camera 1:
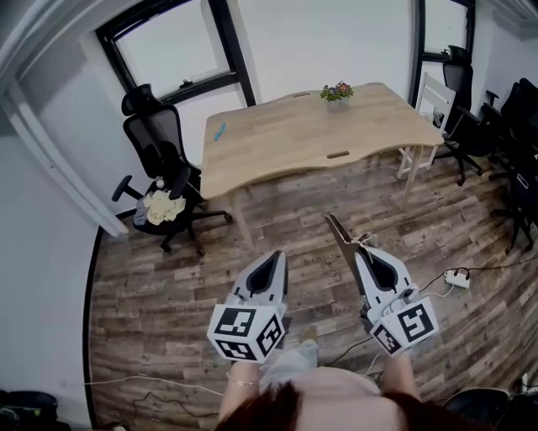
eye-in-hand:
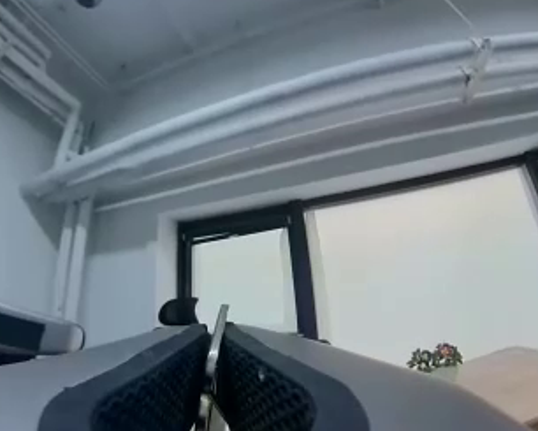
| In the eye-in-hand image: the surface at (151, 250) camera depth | 1.7 metres |
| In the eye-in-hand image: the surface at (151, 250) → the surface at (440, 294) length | 1.9 metres |
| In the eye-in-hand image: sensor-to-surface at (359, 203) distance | 1.8 metres |
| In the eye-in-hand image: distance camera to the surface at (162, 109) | 1.9 metres |
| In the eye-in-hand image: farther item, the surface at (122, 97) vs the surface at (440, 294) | the surface at (122, 97) |
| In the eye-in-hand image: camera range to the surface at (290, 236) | 1.8 metres |
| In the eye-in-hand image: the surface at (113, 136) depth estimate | 2.0 metres |
